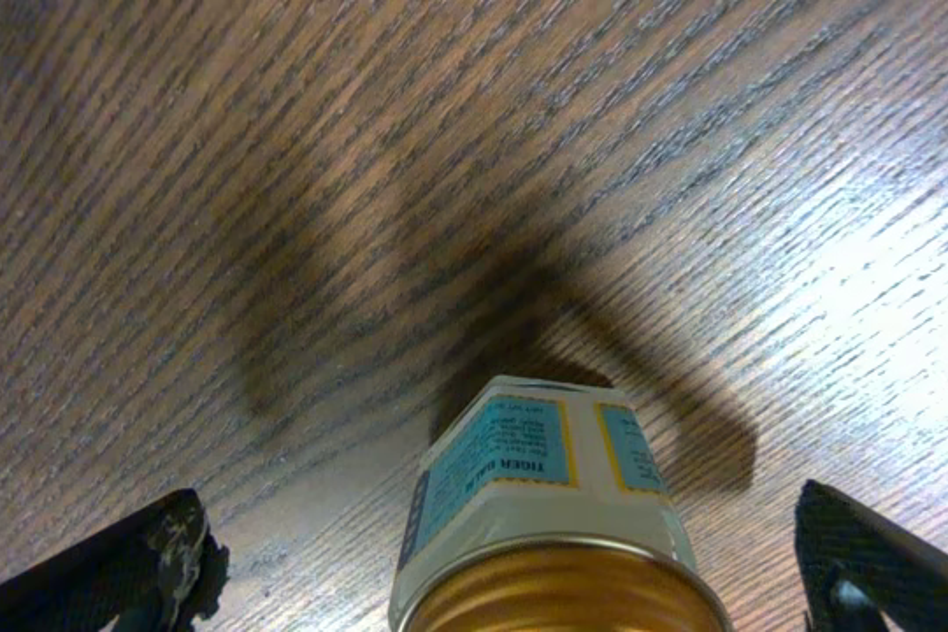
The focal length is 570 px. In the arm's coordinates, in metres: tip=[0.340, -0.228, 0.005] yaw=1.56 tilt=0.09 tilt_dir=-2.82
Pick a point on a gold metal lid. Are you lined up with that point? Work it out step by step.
Gold metal lid: pixel (557, 585)
Where the gripper would land: (481, 473)
Error right in the image ≈ 0.010 m
Error up in the image ≈ 0.020 m, after correcting for the viewing angle (in raw pixels, the point is below the landing spot)
Image right, in the arm's axes = (cos(yaw), sin(yaw)) = (cos(1.56), sin(1.56)) = (0.011, 1.000)
Image up, in the arm's axes = (-sin(yaw), cos(yaw)) = (-1.000, 0.011)
Move = error right × image right + error up × image up = 0.010 × (0.011, 1.000) + 0.020 × (-1.000, 0.011) = (-0.020, 0.010) m
New position = tip + move = (0.340, -0.228) + (-0.020, 0.010) = (0.320, -0.218) m
Length of the move = √((-0.020)² + 0.010²) = 0.022 m
Lined up (within 0.02 m)? 0.022 ≥ 0.02, so no
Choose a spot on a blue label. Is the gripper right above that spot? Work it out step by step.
Blue label: pixel (631, 455)
Where the gripper would land: (481, 473)
Error right in the image ≈ 0.022 m
Error up in the image ≈ 0.019 m
Image right, in the arm's axes = (cos(yaw), sin(yaw)) = (cos(1.56), sin(1.56)) = (0.011, 1.000)
Image up, in the arm's axes = (-sin(yaw), cos(yaw)) = (-1.000, 0.011)
Move = error right × image right + error up × image up = 0.022 × (0.011, 1.000) + 0.019 × (-1.000, 0.011) = (-0.019, 0.022) m
New position = tip + move = (0.340, -0.228) + (-0.019, 0.022) = (0.321, -0.206) m
Length of the move = √((-0.019)² + 0.022²) = 0.029 m
Lined up (within 0.02 m)? 0.029 ≥ 0.02, so no
